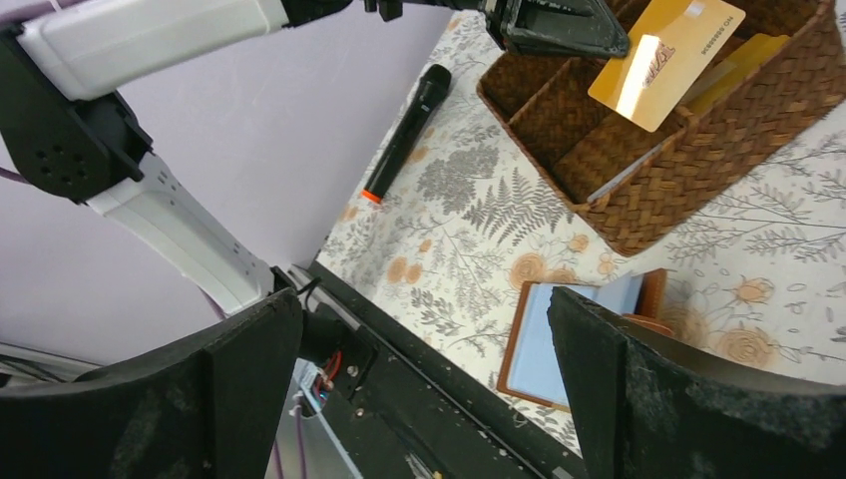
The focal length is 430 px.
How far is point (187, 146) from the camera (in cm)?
71.9
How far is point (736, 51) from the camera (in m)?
0.34
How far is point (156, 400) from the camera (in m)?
0.07
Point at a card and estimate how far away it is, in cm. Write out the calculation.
Position in the image: (682, 30)
Endpoints: (632, 27), (697, 76)
Apparent size = sqrt((697 - 632)**2 + (76 - 27)**2) = 81 px
True size ~ 5.3 cm
Distance from the camera = focal length * true size / apparent size = 430 * 5.3 / 81 = 28.1 cm
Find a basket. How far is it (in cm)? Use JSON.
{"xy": [580, 142], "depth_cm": 44.0}
